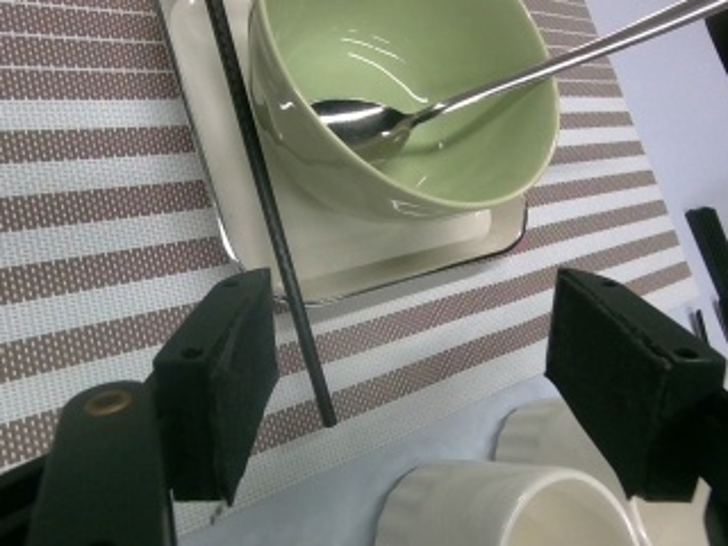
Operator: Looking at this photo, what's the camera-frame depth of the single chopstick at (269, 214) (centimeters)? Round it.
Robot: 17 centimeters
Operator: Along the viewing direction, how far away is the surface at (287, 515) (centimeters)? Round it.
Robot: 17 centimeters
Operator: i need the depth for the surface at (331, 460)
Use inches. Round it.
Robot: 7 inches
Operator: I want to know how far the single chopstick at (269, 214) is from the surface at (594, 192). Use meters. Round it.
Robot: 0.23 meters
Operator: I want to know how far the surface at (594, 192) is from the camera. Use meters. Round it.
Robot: 0.31 meters
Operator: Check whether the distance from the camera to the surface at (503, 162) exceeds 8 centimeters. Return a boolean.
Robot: true
